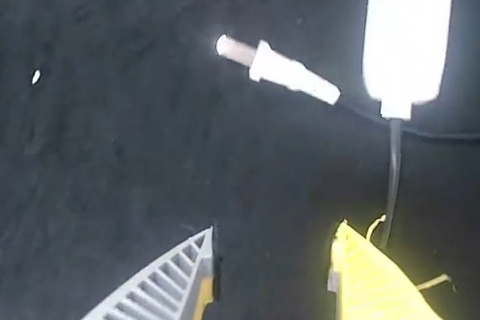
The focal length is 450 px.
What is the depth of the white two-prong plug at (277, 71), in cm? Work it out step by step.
Real size ≈ 5.9 cm
Opposite edges: (219, 36), (331, 104)
Size in pixels = √((331 - 219)² + (104 - 36)²) = 131 px
Depth = focal length × real size / size in pixels = 450 × 5.9 / 131 = 20.3 cm
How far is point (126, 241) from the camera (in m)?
0.199
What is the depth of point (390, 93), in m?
0.188
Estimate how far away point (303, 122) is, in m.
0.201
